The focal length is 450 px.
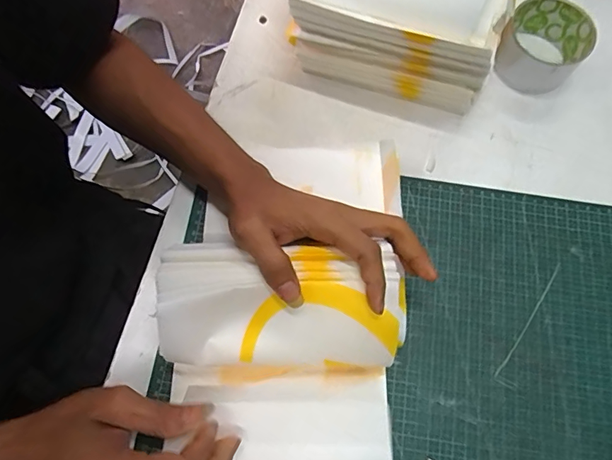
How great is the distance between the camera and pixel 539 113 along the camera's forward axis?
0.469 metres

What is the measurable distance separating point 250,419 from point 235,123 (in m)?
0.278

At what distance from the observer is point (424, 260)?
1.119ft

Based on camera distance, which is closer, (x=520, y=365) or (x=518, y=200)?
(x=520, y=365)

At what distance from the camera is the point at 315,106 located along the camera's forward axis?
45.6 cm

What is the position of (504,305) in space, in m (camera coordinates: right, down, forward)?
(0.172, 0.065, 0.396)

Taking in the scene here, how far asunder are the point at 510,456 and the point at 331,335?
177 millimetres

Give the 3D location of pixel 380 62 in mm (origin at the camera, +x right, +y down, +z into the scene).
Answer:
(70, -158, 427)

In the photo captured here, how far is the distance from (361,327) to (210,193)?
0.180 m

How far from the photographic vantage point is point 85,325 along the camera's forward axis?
445mm

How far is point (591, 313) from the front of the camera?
15.70 inches

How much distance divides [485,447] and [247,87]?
15.49 inches

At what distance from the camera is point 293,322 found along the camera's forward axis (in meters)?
0.327

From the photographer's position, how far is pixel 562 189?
17.27 inches

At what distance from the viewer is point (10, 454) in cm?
26.7

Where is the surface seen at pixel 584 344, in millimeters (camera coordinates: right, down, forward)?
(235, 97, 389)

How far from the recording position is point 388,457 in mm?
321

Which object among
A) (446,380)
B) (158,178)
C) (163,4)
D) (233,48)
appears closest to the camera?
(446,380)

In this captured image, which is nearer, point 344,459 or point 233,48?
point 344,459

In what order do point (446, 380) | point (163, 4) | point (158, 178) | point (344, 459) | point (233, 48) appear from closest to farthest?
point (344, 459) < point (446, 380) < point (233, 48) < point (158, 178) < point (163, 4)

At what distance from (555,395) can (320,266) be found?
22.6cm

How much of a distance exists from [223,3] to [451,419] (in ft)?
4.576

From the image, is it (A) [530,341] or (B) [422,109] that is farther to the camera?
(B) [422,109]
